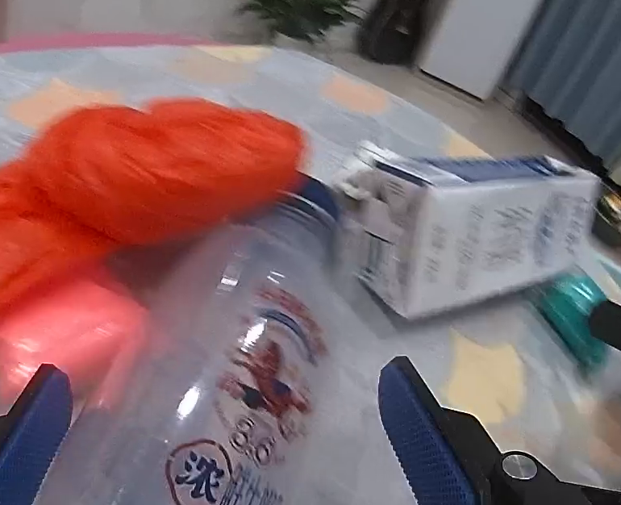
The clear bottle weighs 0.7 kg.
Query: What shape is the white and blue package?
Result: A rectangular box
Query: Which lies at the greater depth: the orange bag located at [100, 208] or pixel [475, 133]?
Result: That would be pixel [475, 133].
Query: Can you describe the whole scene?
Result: A gripper with blue pads is reaching over a table with a patterned cover. On the table are a clear bottle with printed markings, crumpled orange and pinkish-red plastic, a white and blue box, and a green item. A plant, a white panel and a blue curtain can be seen in the background.
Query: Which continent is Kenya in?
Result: Africa
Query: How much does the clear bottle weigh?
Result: The clear bottle weighs 0.7 kg.
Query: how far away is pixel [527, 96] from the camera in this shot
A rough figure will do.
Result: Looks like 2.8 meters.
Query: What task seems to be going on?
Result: Picking up a clear bottle
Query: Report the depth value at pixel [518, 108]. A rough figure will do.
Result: The depth is 2.8 meters.
